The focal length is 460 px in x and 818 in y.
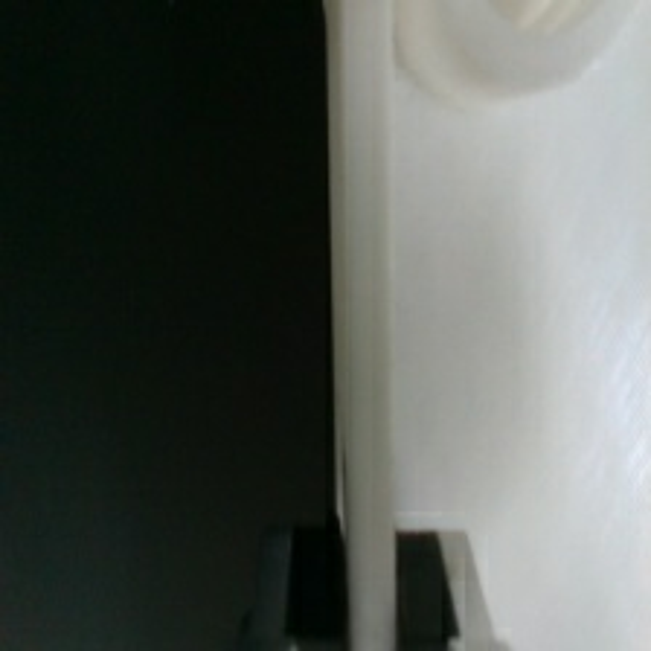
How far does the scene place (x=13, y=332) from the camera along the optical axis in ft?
0.430
